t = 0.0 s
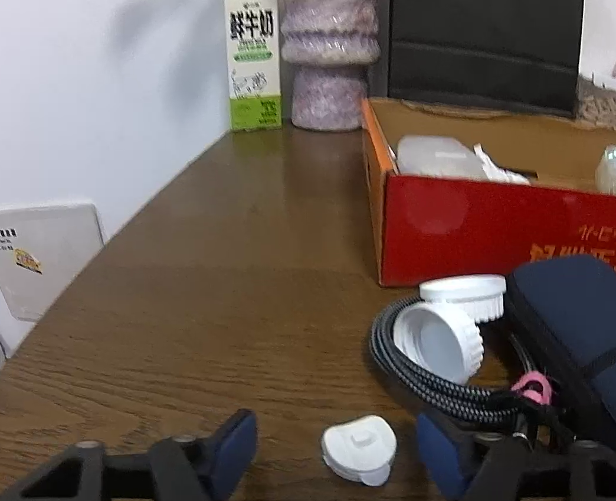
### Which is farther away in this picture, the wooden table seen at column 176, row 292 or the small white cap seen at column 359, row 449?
wooden table

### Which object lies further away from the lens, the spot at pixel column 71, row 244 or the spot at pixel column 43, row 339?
spot at pixel column 71, row 244

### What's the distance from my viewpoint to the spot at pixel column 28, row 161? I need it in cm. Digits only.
82.2

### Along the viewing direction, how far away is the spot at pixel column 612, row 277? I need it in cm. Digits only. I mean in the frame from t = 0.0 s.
18.6

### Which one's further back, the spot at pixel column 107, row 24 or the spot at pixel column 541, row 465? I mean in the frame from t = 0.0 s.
spot at pixel column 107, row 24

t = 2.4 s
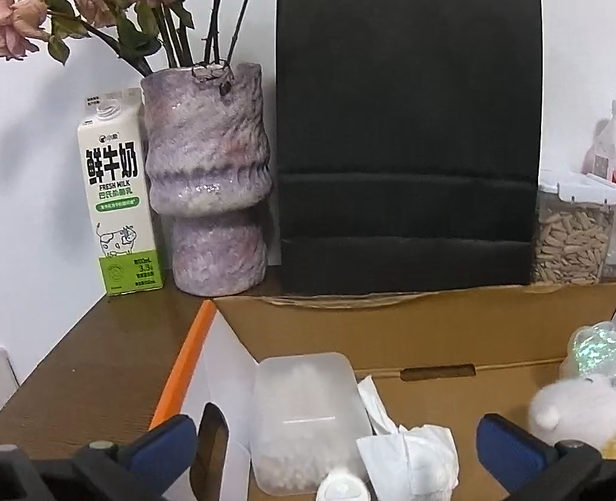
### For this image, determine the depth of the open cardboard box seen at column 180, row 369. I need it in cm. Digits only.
21.8

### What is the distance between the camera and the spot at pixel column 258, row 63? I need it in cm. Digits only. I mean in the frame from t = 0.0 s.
57.8

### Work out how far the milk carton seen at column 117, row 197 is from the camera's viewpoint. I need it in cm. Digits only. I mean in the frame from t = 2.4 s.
45.9

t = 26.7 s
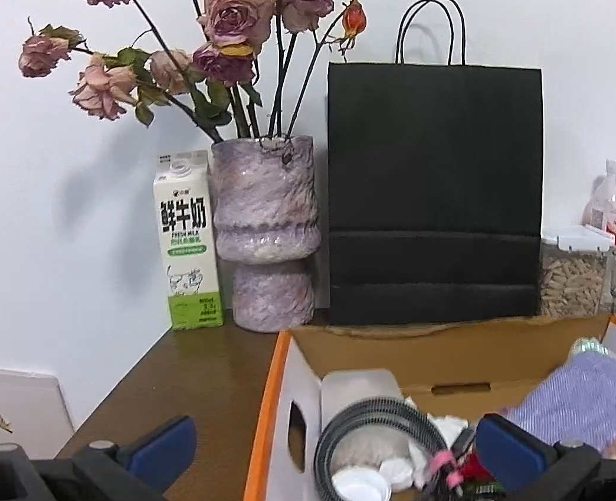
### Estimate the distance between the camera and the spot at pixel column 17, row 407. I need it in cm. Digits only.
80.7

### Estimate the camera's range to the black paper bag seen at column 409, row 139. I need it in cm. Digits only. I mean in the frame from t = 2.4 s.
40.1

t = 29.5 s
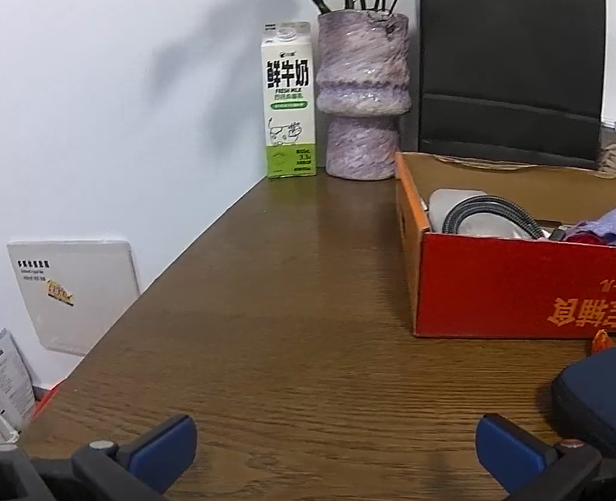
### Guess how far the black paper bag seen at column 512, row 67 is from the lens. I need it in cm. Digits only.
51.3

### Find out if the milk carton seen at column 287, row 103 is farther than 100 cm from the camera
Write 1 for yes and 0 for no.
0

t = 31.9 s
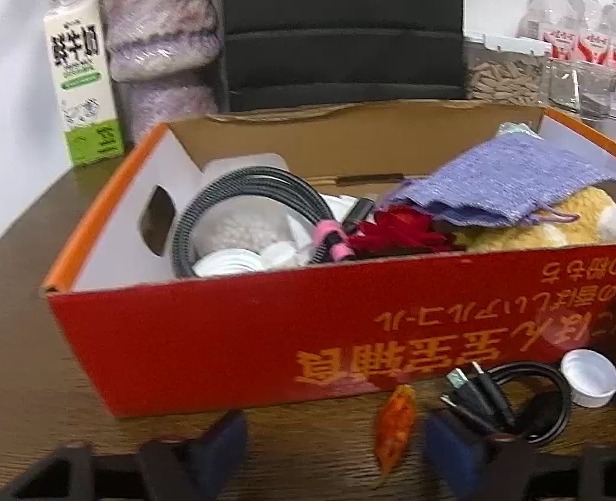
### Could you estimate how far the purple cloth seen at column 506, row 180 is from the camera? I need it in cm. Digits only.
22.1

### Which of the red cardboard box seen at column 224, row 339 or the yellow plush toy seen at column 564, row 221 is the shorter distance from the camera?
red cardboard box

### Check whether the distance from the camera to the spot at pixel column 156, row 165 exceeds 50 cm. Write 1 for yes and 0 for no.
0

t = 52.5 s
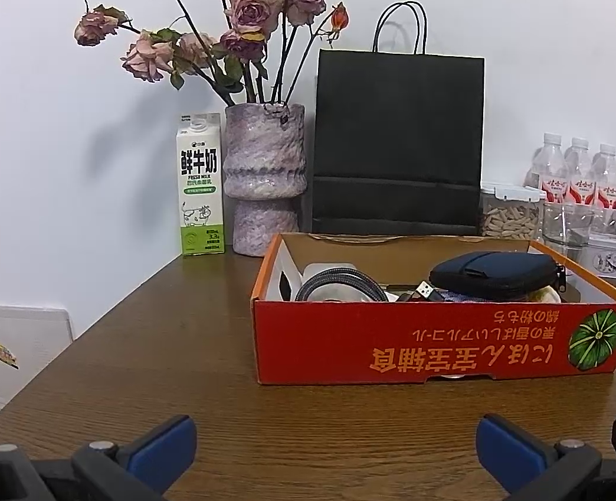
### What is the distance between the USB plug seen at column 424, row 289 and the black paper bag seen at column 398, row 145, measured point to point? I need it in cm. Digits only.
31.9

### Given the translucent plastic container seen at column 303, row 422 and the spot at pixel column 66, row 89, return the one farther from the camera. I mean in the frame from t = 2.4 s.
spot at pixel column 66, row 89

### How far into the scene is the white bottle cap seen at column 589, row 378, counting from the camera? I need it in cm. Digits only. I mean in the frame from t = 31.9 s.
16.4

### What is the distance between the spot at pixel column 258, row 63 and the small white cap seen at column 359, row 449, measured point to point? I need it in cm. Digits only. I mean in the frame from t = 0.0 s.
55.0

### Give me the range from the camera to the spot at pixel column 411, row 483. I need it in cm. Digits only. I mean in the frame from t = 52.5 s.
22.4

